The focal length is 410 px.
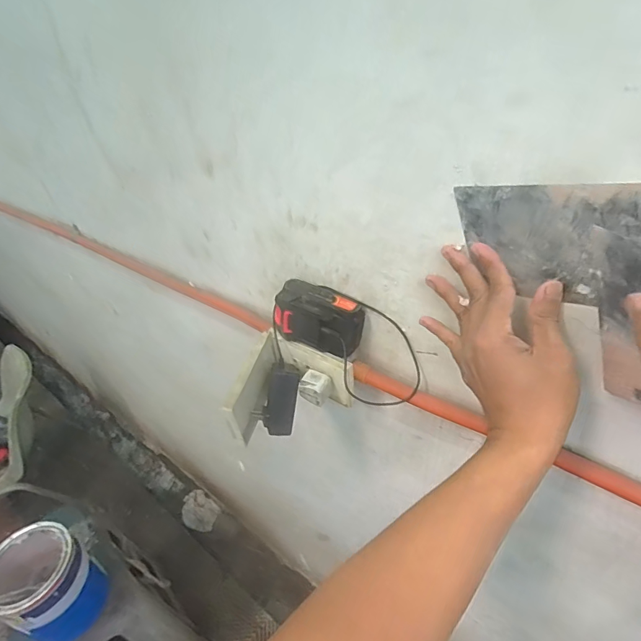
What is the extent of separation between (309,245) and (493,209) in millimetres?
226

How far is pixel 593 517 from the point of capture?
0.466 m

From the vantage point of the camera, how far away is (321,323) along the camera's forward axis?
506mm

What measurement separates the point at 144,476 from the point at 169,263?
164.8cm

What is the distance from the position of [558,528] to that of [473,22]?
21.56 inches

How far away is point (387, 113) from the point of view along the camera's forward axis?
0.360m

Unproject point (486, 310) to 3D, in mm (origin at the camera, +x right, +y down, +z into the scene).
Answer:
(143, -8, 357)

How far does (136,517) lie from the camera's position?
68.36 inches

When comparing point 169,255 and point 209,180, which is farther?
point 169,255

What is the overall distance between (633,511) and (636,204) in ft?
1.081

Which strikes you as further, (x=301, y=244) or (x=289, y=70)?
(x=301, y=244)

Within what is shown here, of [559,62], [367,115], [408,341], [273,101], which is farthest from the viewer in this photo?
[408,341]

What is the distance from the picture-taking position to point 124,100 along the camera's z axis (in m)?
0.587

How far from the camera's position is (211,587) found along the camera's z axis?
5.501ft

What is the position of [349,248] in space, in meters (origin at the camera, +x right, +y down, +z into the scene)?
(0.033, -0.081, 0.471)

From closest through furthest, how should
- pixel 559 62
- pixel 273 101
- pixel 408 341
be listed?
1. pixel 559 62
2. pixel 273 101
3. pixel 408 341

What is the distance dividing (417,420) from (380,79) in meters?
0.417

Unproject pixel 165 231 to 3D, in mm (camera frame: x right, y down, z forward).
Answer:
(-273, -157, 731)

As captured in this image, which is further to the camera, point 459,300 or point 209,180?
point 209,180

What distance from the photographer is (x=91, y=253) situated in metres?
1.107

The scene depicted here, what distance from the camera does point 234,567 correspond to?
1710mm

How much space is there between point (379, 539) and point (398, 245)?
27.2cm

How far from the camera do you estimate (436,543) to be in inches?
11.94
